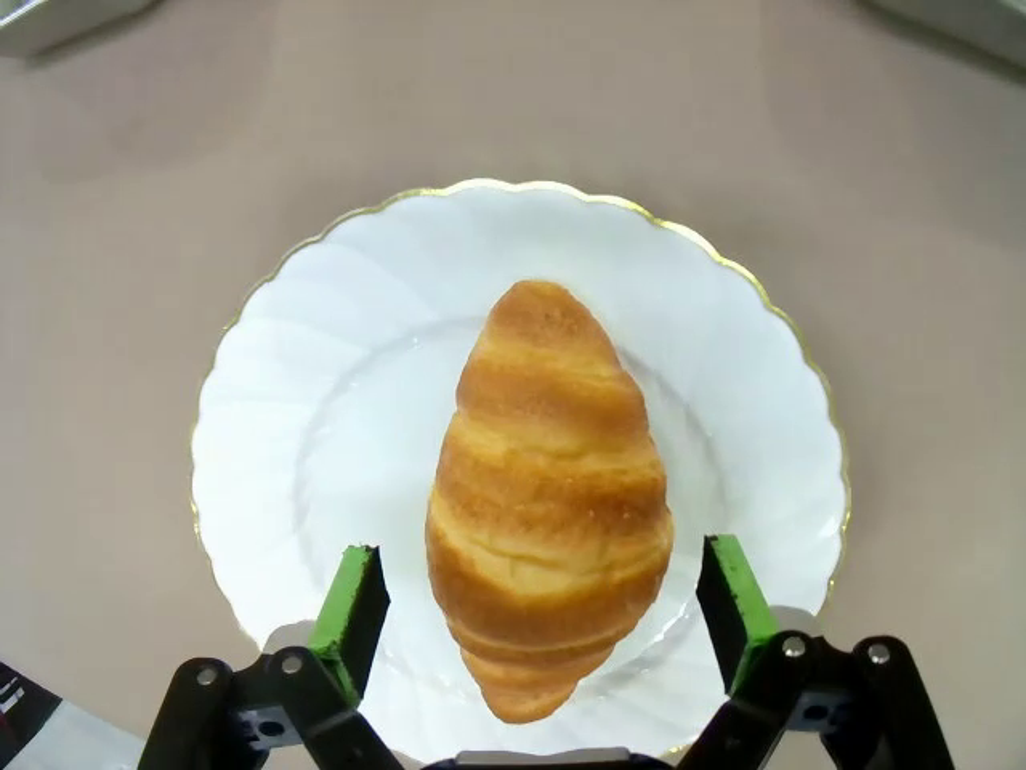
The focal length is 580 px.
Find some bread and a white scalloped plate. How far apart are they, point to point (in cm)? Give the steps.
Bread: at (550, 533), depth ≈ 13.5 cm
White scalloped plate: at (326, 400), depth ≈ 17.2 cm
Difference across the image ≈ 7.4 cm
Depth difference = 17.2 - 13.5 = 3.7 cm
Total distance = sqrt(difference across the image^2 + depth difference^2) = sqrt(7.4^2 + 3.7^2) = 8.3 cm
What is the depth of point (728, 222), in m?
0.157
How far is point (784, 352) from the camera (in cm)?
15.0
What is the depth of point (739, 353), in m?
0.152
